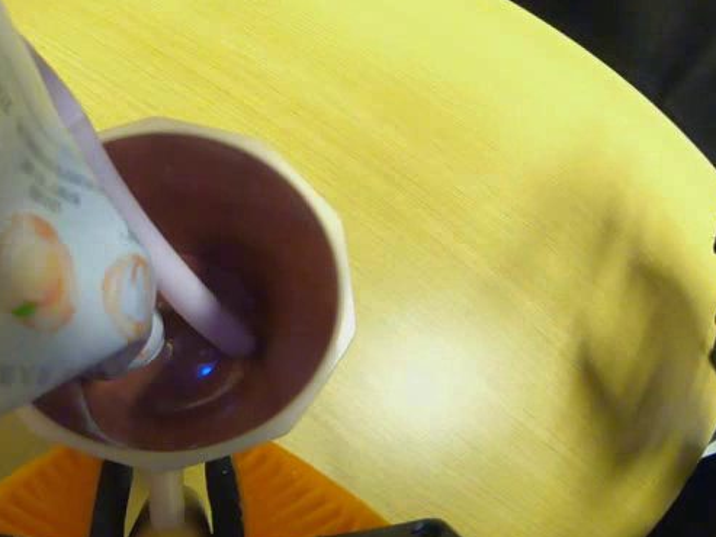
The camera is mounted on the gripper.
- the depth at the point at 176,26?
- 252 millimetres
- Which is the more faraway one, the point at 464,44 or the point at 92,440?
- the point at 464,44
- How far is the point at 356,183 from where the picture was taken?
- 254 millimetres
